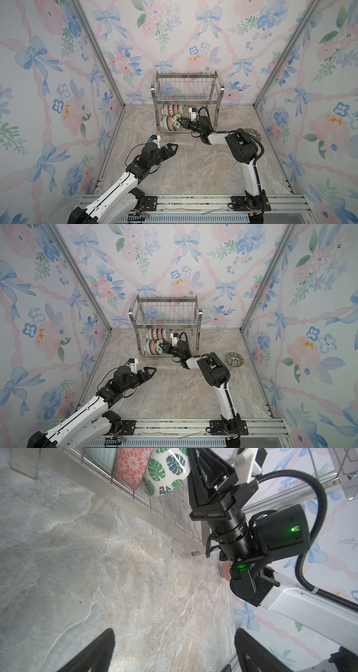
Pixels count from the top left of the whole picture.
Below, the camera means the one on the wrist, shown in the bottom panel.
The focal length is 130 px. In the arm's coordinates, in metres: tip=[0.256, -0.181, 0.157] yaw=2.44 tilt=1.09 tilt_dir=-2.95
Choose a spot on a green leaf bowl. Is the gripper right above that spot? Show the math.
Green leaf bowl: pixel (164, 471)
Going straight down, the gripper lands at: (97, 621)
Gap right in the image ≈ 0.011 m
Gap up in the image ≈ 0.185 m
Image right, in the arm's axes = (cos(yaw), sin(yaw)) = (cos(2.44), sin(2.44)) = (-0.764, 0.645)
Image up, in the arm's axes = (-sin(yaw), cos(yaw)) = (-0.645, -0.764)
Move = gap right × image right + gap up × image up = 0.011 × (-0.764, 0.645) + 0.185 × (-0.645, -0.764) = (-0.128, -0.134) m
Goal = tip + move = (0.256, -0.181) + (-0.128, -0.134) = (0.128, -0.315) m
Length of the move = √((-0.128)² + (-0.134)²) = 0.185 m
Lined up (within 0.02 m)? 0.185 ≥ 0.02, so no
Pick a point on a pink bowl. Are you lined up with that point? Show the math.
Pink bowl: pixel (130, 465)
Going straight down, the gripper lands at: (97, 621)
Gap right in the image ≈ -0.024 m (measured parallel to the ground, though from here the point appears right of the landing spot)
Gap up in the image ≈ 0.183 m
Image right, in the arm's axes = (cos(yaw), sin(yaw)) = (cos(2.44), sin(2.44)) = (-0.764, 0.645)
Image up, in the arm's axes = (-sin(yaw), cos(yaw)) = (-0.645, -0.764)
Move = gap right × image right + gap up × image up = -0.024 × (-0.764, 0.645) + 0.183 × (-0.645, -0.764) = (-0.100, -0.155) m
Goal = tip + move = (0.256, -0.181) + (-0.100, -0.155) = (0.156, -0.336) m
Length of the move = √((-0.100)² + (-0.155)²) = 0.184 m
Lined up (within 0.02 m)? 0.184 ≥ 0.02, so no
